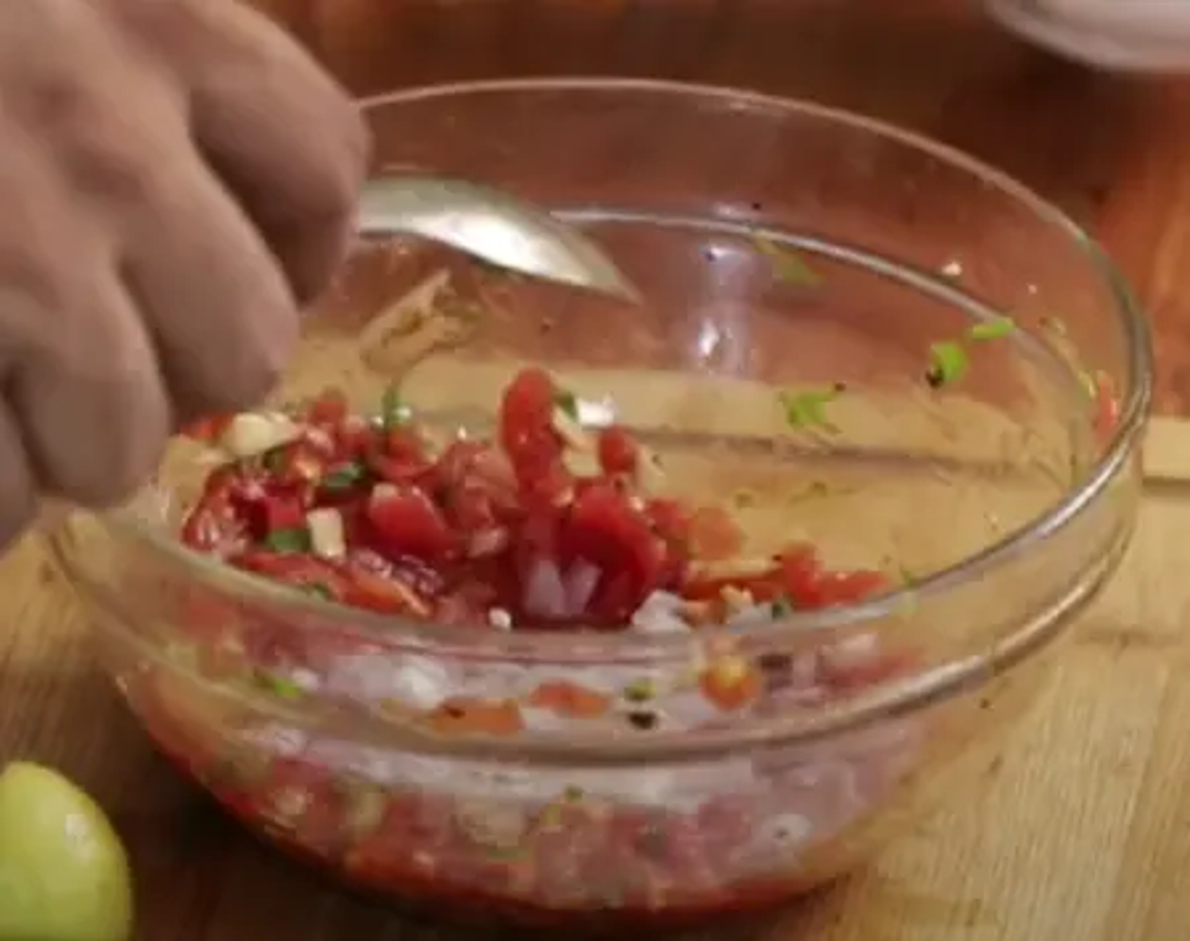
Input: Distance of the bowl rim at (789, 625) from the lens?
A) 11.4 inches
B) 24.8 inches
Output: B
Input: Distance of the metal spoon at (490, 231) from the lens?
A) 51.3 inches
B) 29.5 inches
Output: B
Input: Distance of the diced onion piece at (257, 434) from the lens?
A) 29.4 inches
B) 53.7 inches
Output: A
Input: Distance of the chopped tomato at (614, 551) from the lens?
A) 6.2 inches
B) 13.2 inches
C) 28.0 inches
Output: C
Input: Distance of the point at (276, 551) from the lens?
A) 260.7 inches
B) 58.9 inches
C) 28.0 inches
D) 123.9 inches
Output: C
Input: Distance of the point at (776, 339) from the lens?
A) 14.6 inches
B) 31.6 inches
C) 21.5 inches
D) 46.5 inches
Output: B
